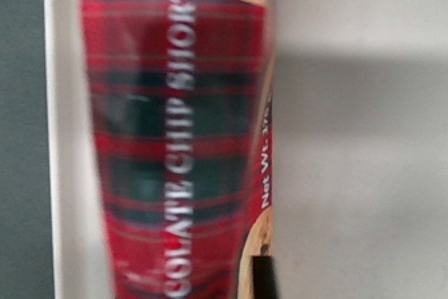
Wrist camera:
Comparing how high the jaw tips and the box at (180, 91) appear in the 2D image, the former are lower.
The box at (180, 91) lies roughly 9 centimeters from the fingertips.
